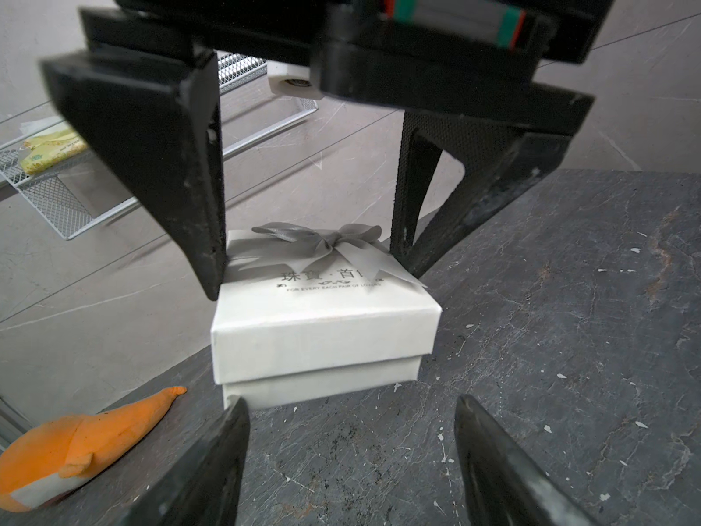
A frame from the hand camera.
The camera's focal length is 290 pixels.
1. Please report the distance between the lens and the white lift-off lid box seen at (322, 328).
about 9.3 cm
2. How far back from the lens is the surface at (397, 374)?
about 11.2 cm
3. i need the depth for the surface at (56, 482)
about 39.5 cm
